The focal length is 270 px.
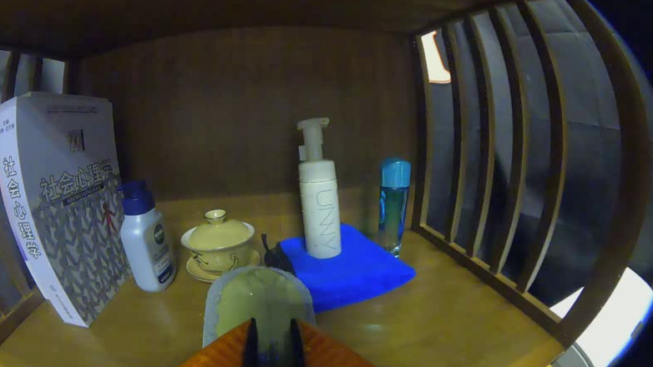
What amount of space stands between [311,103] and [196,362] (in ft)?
1.135

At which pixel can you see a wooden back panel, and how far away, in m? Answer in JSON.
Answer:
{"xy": [232, 106], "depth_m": 0.327}

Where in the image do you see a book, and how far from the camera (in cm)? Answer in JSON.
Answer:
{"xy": [65, 206], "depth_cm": 15.7}

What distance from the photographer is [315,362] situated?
0.089m

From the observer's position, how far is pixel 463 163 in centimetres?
31.2

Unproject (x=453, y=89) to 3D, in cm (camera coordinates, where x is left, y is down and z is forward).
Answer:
(-16.9, -13.9, 30.6)

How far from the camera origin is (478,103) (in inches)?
10.89

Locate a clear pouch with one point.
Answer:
(259, 306)

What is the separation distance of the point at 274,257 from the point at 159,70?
0.322 metres

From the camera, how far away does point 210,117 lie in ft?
1.057

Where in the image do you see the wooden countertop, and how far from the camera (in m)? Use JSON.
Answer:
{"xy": [449, 331], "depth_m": 0.191}

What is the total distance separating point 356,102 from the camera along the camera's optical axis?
0.370 metres

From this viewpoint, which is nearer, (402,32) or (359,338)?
(359,338)

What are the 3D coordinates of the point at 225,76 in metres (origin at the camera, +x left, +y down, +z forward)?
(0.123, -0.165, 0.316)

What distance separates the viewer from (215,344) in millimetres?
96

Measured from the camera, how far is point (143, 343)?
15.2 cm

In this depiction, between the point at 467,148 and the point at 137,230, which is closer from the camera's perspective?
the point at 137,230

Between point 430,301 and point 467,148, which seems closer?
point 430,301

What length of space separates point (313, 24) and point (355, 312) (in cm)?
40.5

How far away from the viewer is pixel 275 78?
334mm

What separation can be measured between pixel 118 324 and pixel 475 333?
0.333m

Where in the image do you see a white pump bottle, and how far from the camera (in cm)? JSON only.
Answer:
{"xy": [319, 206], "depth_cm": 29.6}
